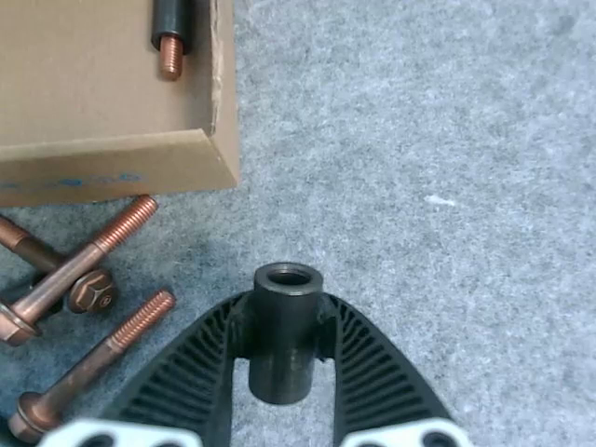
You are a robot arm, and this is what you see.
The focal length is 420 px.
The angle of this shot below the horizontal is 77°.
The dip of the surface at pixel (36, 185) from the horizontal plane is 90°.
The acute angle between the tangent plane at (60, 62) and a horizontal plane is 1°.
